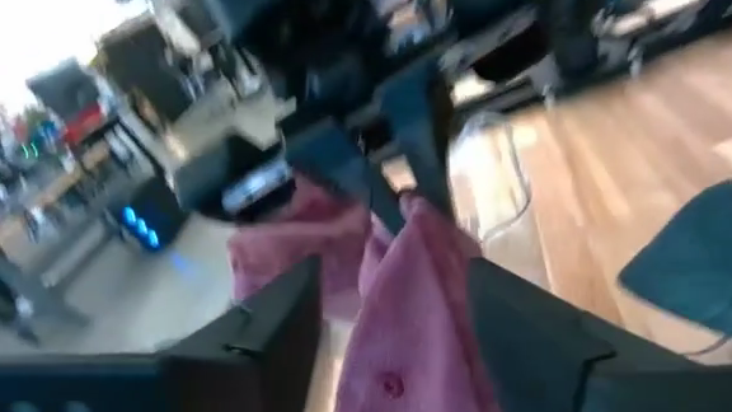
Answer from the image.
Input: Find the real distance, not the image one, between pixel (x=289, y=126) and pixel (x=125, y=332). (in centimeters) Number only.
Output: 301.5
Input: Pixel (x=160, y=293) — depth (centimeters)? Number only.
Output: 285.3
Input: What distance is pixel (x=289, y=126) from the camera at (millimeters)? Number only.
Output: 194
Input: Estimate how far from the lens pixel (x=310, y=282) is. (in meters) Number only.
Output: 0.086
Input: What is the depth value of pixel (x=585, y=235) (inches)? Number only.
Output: 15.6
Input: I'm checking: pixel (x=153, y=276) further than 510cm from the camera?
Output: No.
